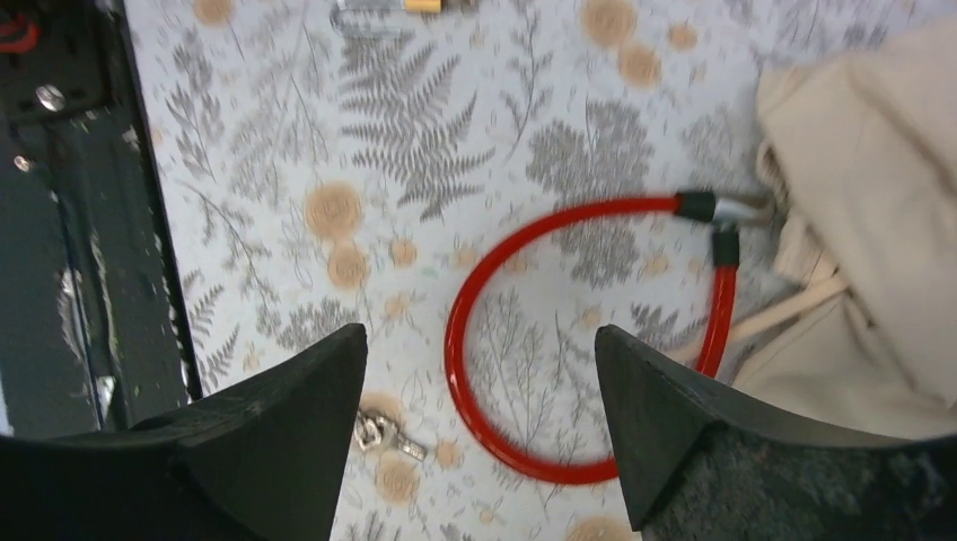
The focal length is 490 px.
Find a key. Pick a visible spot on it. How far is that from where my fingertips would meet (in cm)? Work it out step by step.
Where the fingertips would meet: pixel (480, 336), depth: about 14.9 cm
Key: pixel (393, 438), depth: about 32.5 cm
Ahead = object depth - fingertip depth = 32.5 - 14.9 = 17.6 cm
Right of the fingertips: about -5.9 cm
Down from the fingertips: about 9.1 cm
Distance = sqrt(ahead^2 + right^2 + down^2) = sqrt(17.6^2 + (-5.9)^2 + 9.1^2) = 20.7 cm
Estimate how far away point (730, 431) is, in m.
0.070
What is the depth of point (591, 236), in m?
0.336
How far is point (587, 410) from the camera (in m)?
0.328
